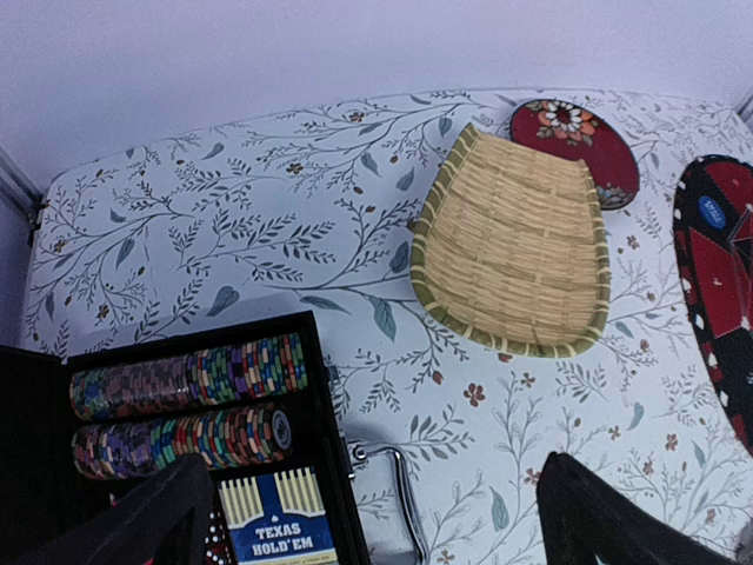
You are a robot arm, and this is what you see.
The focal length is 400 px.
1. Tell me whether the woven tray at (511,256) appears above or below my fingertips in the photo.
Above
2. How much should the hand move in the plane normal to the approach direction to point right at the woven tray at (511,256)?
4.6 in to the right, then 1.5 in down
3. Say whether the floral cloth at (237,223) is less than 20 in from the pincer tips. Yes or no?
Yes
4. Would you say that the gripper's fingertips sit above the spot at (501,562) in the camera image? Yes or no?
Yes
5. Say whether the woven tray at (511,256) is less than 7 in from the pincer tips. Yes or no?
No
